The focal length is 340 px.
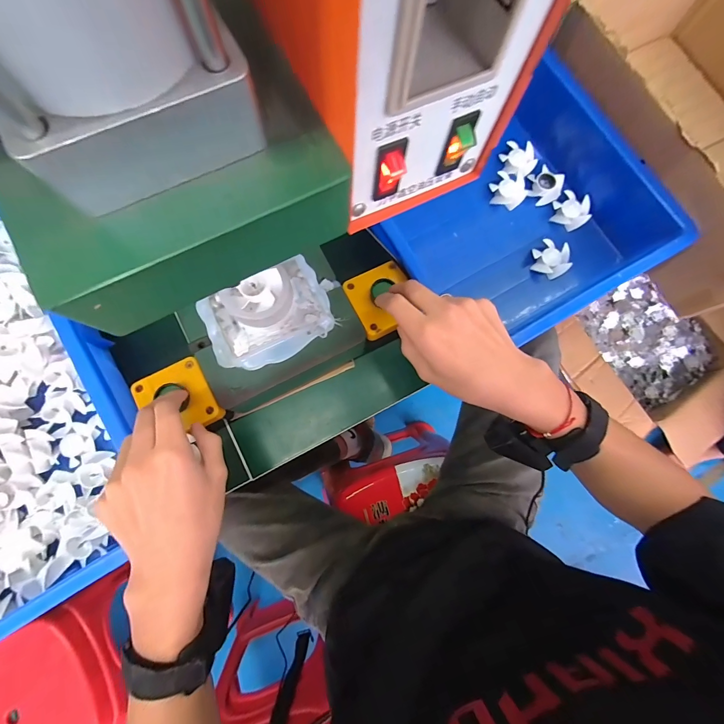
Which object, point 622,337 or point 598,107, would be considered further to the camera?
point 622,337

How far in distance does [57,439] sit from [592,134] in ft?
2.277

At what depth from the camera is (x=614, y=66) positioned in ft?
1.158

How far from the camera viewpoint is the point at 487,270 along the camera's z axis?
43.4 centimetres

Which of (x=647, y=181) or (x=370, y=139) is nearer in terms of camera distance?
(x=370, y=139)

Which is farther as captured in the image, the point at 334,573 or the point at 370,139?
the point at 334,573

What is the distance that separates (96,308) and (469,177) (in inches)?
7.43

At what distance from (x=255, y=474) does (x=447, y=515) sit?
29.5 centimetres

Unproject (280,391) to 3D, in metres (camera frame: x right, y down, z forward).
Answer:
(-0.093, 0.033, 0.384)

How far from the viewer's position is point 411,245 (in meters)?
0.437

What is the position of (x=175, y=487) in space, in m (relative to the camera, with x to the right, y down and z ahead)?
(-0.137, 0.092, 0.250)

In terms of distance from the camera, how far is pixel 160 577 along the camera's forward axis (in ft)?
0.788

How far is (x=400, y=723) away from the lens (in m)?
0.258

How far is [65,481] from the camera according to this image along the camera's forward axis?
13.54 inches

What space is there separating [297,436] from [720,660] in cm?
36.0

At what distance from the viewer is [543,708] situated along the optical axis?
0.726ft

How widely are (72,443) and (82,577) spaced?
13.4 cm

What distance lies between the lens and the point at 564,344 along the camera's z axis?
88.3 centimetres

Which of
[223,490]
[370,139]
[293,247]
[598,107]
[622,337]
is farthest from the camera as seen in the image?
[622,337]

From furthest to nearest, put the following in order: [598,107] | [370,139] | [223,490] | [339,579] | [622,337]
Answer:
[622,337] → [339,579] → [598,107] → [223,490] → [370,139]

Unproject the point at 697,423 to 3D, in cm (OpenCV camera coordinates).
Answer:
(103.0, 18.8, 104.3)

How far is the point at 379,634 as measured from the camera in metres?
0.335

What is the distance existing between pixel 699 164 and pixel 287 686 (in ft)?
3.141
